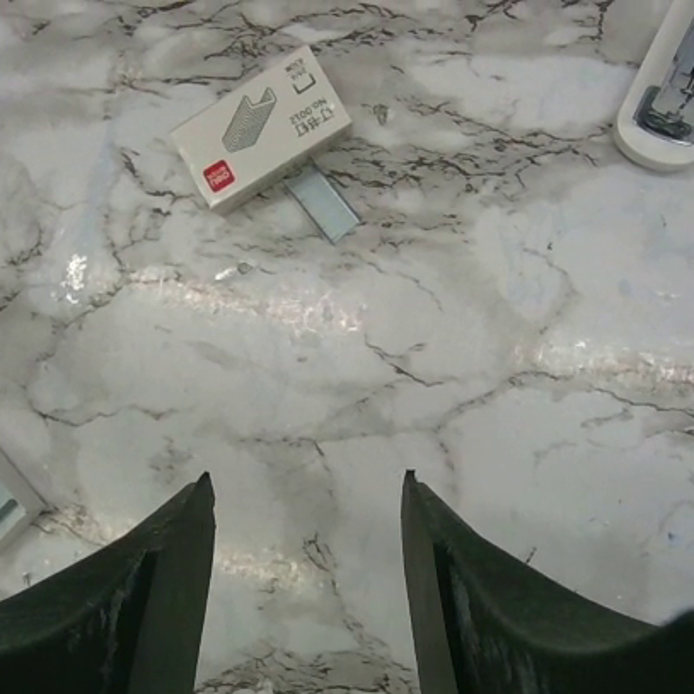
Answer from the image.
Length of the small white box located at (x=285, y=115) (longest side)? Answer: approx. 5.4 cm
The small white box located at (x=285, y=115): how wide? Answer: approx. 3.2 cm
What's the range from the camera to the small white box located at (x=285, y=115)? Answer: approx. 21.6 cm
